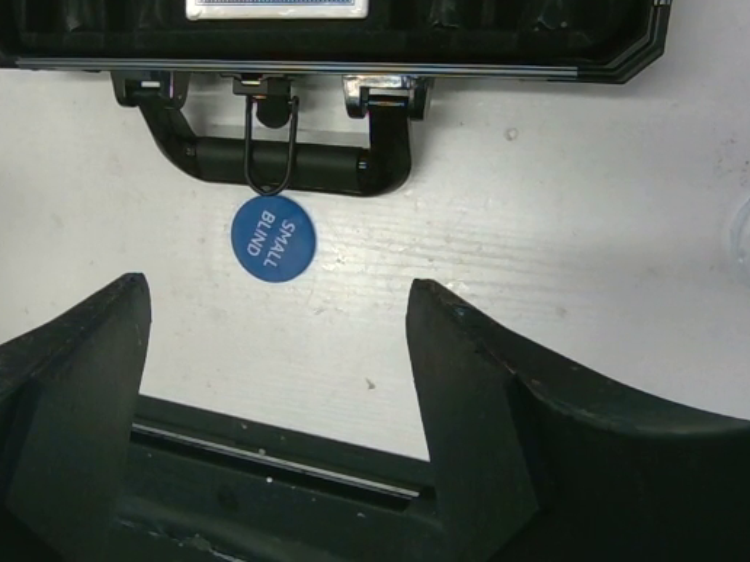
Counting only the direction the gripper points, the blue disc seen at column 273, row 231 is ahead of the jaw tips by 0.130 metres.
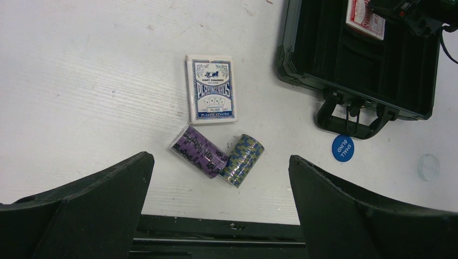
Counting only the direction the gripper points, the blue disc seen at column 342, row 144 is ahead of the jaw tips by 0.166 metres.
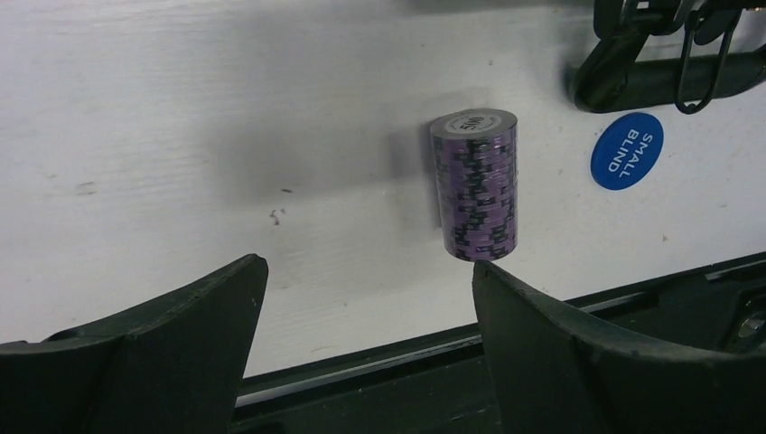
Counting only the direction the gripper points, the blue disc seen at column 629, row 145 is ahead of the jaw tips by 0.105 metres.
